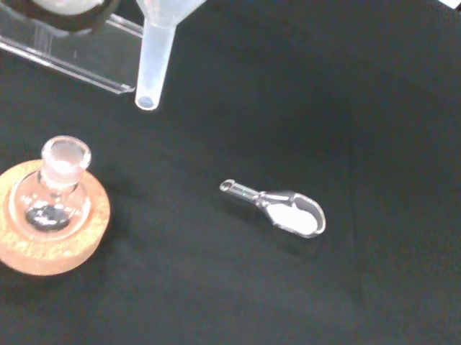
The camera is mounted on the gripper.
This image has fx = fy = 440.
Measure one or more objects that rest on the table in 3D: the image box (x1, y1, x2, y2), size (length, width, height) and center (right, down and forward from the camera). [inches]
- glass weighing scoop: [220, 180, 326, 238]; [4.2, 1.1, 0.9]; [1.6, 1.3, 16.3] in

